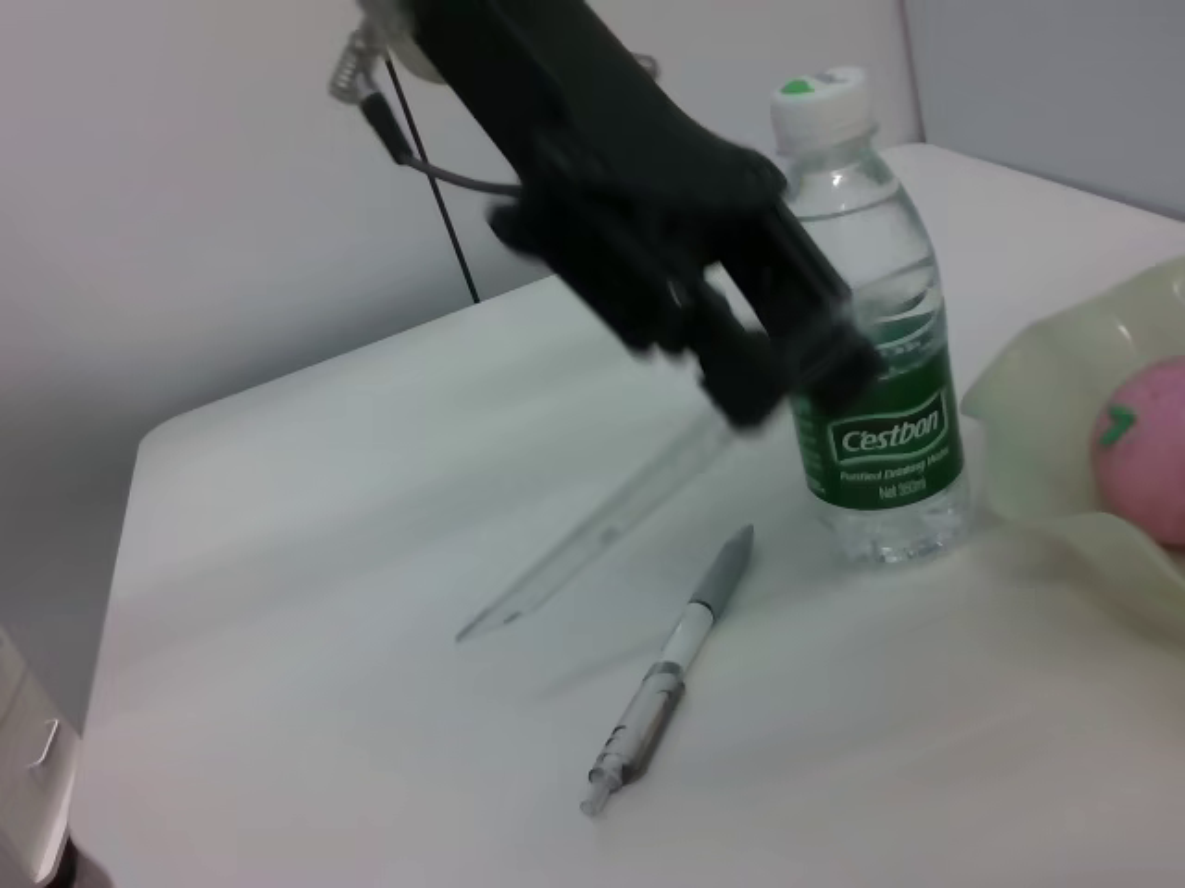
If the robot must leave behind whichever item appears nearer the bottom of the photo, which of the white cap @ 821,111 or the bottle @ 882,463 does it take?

The white cap

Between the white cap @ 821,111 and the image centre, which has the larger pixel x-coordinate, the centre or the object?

The object

